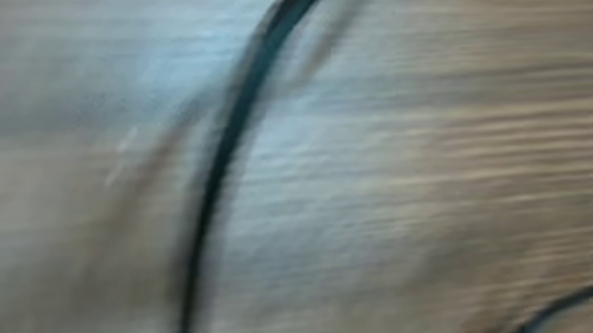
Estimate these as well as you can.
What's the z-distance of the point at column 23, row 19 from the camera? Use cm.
About 18.9 centimetres.
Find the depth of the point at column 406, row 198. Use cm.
Looks like 21.2 centimetres.
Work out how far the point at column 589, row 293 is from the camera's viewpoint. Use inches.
Roughly 8.9 inches from the viewpoint.
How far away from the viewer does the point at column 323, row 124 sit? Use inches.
The camera is 8.1 inches from the point at column 323, row 124.
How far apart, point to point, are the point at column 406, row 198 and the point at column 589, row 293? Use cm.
approx 7.9 centimetres
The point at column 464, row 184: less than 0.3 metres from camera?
Yes.
